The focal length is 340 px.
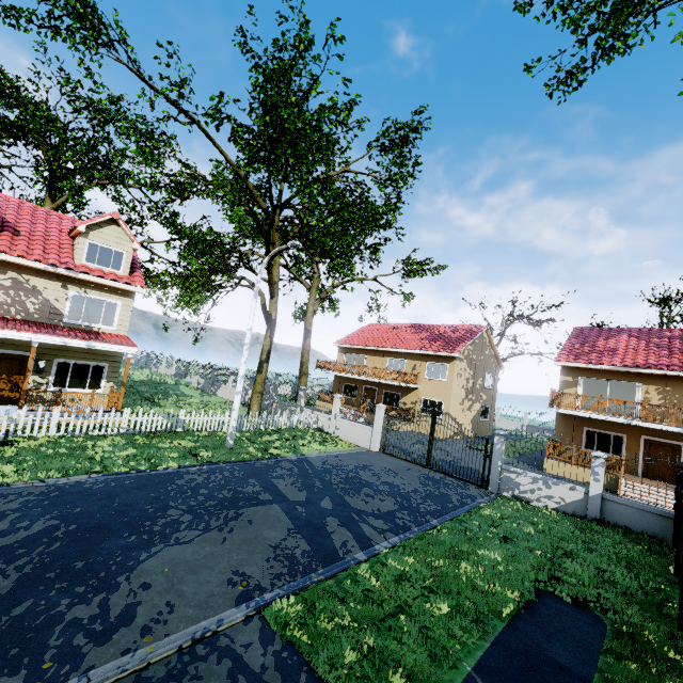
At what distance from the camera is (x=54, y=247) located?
49.3 ft

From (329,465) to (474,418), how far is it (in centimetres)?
2024

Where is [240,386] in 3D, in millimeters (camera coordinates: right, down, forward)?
(-4224, 1900, 14305)

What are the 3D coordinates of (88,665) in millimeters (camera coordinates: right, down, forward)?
(-3143, 4016, 4234)

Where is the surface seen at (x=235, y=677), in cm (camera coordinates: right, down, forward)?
(-134, 423, 430)

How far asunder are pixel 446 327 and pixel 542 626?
91.8ft

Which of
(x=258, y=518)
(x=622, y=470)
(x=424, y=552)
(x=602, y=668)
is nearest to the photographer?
(x=602, y=668)

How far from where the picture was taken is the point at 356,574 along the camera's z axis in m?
6.96

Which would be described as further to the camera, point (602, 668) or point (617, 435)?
point (617, 435)

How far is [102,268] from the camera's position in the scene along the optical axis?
1584 centimetres

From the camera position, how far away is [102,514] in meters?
7.76

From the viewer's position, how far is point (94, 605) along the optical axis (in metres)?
5.15

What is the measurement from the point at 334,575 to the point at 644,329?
27.0 metres

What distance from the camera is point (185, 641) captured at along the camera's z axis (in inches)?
186

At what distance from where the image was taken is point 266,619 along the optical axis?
17.7 feet

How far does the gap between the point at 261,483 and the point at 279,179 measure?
116 feet

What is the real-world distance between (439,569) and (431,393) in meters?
21.3

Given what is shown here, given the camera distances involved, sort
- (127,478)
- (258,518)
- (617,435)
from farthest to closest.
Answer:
(617,435), (127,478), (258,518)

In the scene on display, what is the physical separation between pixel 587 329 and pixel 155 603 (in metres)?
29.3

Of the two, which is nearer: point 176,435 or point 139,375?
point 176,435

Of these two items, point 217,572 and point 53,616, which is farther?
point 217,572

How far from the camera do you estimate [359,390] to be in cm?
3322

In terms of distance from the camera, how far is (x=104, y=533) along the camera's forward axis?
23.1 ft
